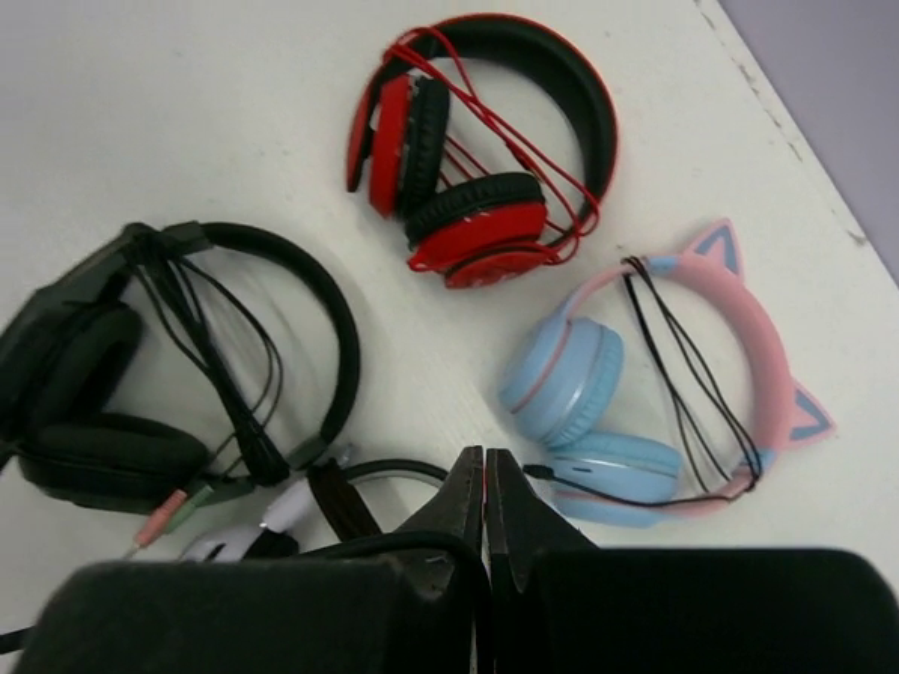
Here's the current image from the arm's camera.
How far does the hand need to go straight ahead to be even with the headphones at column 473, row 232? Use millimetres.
About 195 mm along the axis.
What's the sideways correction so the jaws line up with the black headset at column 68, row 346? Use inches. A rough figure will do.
Close to 9 in left.
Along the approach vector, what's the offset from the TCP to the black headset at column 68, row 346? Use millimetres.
Roughly 131 mm.
